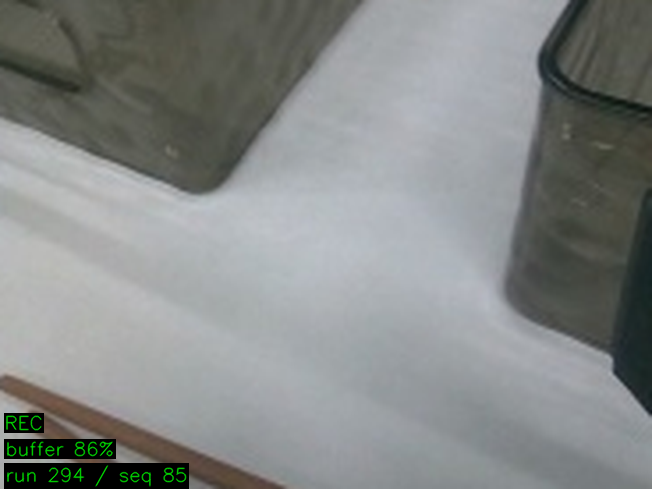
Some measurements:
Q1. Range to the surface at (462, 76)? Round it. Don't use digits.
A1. Twenty-six centimetres

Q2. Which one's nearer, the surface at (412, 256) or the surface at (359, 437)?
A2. The surface at (359, 437)

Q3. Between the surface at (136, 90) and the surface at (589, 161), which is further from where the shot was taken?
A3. The surface at (136, 90)

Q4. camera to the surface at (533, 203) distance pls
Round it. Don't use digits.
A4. Seventeen centimetres

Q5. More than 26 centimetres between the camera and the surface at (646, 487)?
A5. Nope

